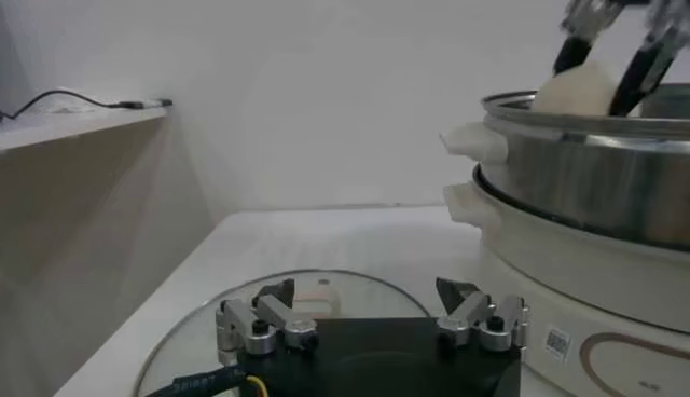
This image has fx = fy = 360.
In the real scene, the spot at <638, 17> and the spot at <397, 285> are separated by 22.3 inches, point to point.
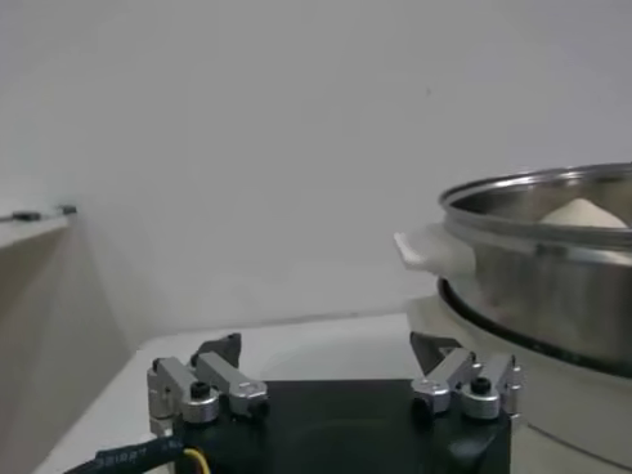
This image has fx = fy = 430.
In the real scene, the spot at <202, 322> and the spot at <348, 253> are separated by 10.3 inches, point to point.
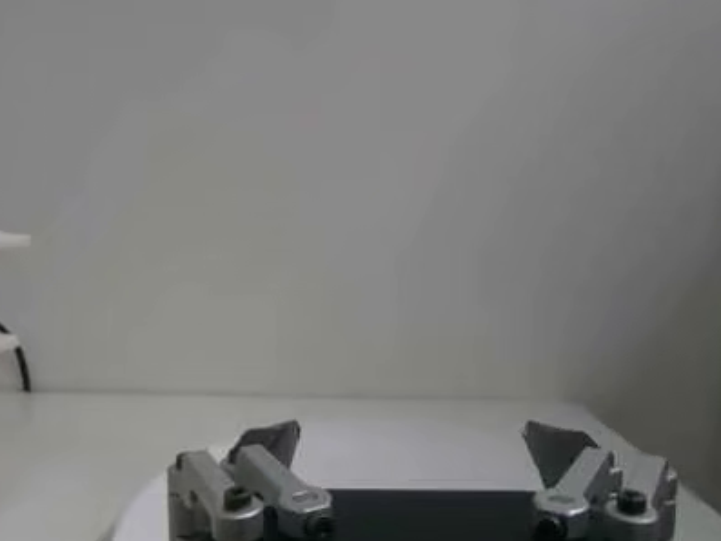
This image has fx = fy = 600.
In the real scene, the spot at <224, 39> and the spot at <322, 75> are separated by 4.2 inches, point to point.
